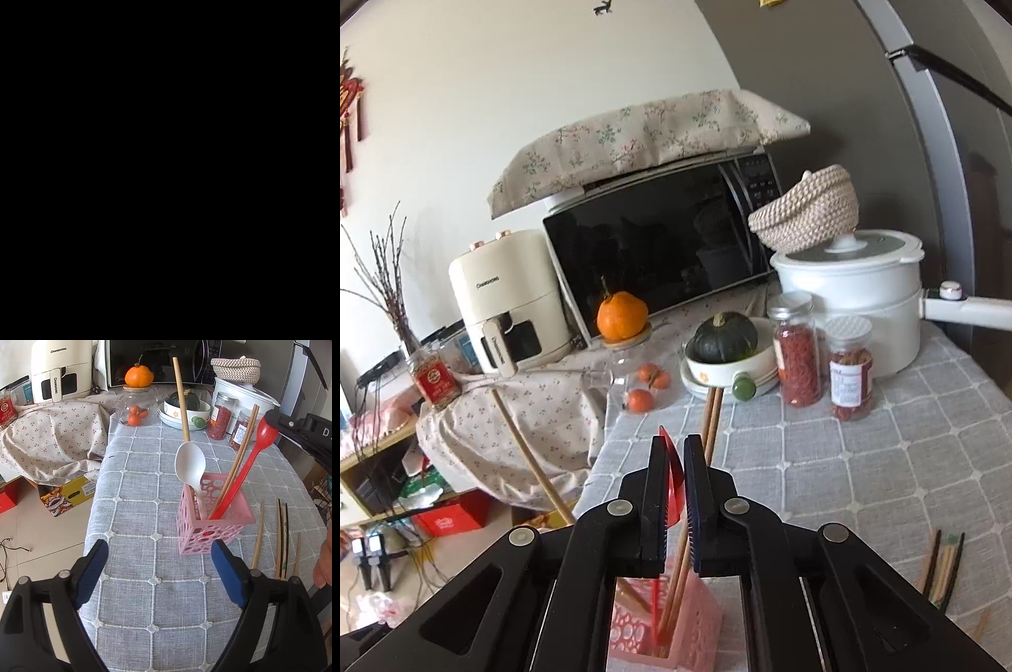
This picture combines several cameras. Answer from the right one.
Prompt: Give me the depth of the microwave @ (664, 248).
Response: 55.5cm.

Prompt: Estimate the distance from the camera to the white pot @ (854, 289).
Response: 33.3cm.

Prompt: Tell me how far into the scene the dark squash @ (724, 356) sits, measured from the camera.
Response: 44.6cm.

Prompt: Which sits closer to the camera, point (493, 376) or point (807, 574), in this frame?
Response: Point (807, 574).

